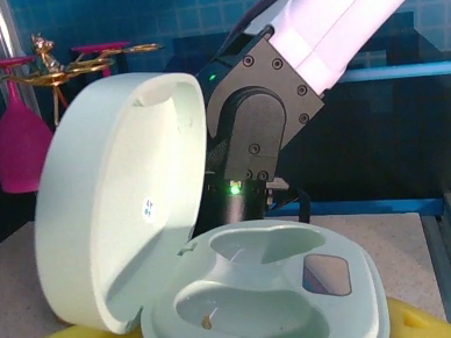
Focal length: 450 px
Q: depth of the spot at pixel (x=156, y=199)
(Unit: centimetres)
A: 9.6
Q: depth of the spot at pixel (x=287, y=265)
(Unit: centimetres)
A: 8.3
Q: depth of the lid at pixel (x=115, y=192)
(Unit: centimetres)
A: 8.0
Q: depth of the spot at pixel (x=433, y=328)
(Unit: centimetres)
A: 7.2
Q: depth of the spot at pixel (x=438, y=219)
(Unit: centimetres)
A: 68.5
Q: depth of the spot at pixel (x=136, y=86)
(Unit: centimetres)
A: 7.1
